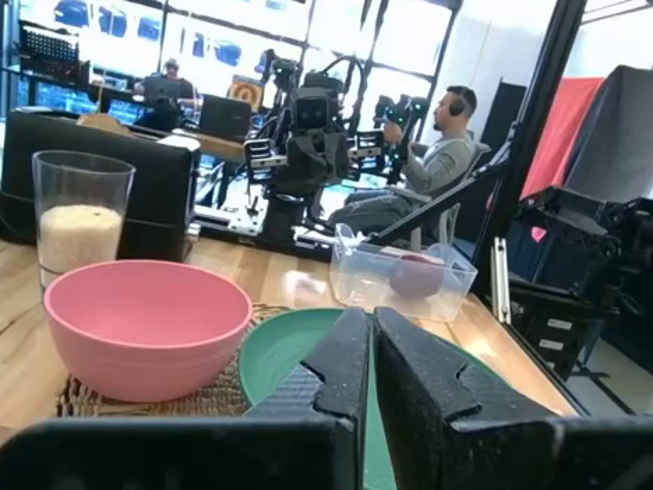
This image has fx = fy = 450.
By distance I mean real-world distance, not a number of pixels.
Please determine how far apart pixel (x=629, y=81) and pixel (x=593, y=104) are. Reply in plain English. About 0.8 feet, straight-line.
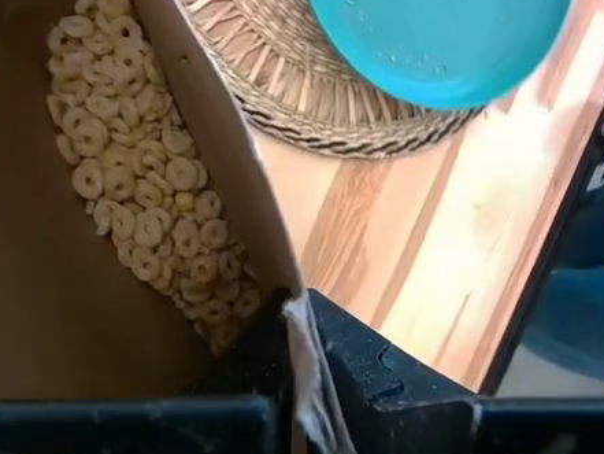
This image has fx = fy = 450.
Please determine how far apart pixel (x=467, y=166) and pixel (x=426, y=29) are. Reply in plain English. About 0.4 feet, straight-line.
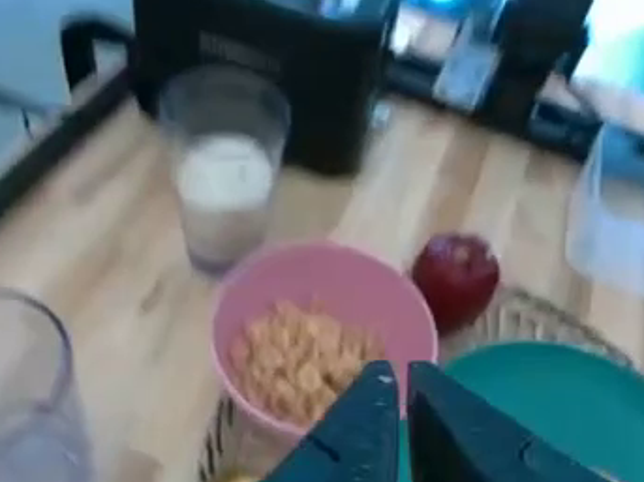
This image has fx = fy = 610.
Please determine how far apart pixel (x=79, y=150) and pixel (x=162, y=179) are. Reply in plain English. About 0.3 feet, straight-line.
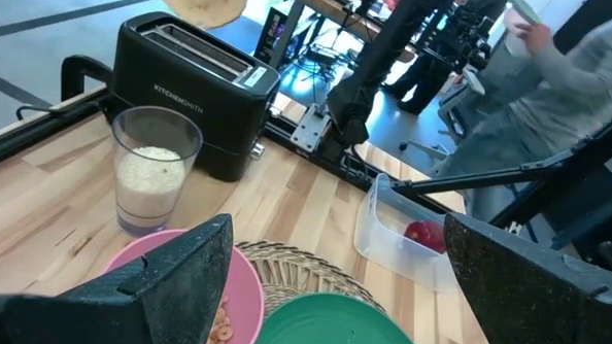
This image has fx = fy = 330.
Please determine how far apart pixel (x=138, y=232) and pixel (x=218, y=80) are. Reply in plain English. About 0.7 feet, straight-line.
